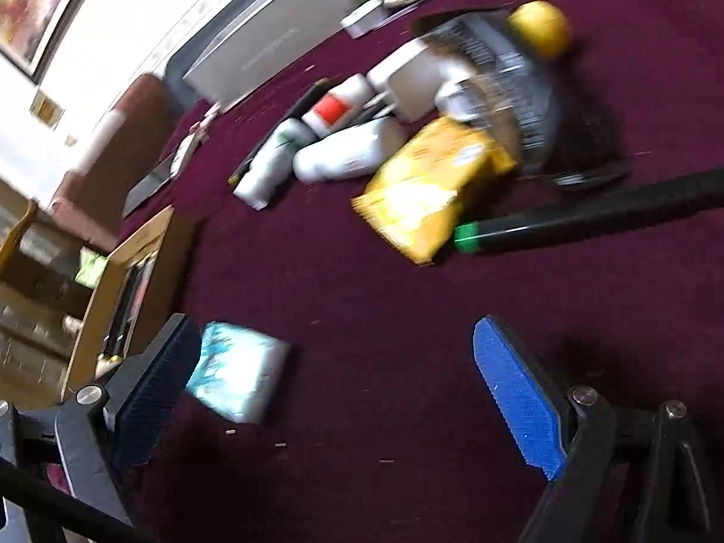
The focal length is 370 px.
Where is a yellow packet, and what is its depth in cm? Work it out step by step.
Location: (420, 192)
Edges: (384, 238), (480, 130)
Apparent span = sqrt((480 - 384)**2 + (238 - 130)**2) = 144 px
True span ~ 7.7 cm
Depth = focal length * true span / apparent span = 370 * 7.7 / 144 = 19.8 cm
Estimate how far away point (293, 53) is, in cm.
49.1
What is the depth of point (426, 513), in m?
0.11
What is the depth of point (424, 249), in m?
0.18
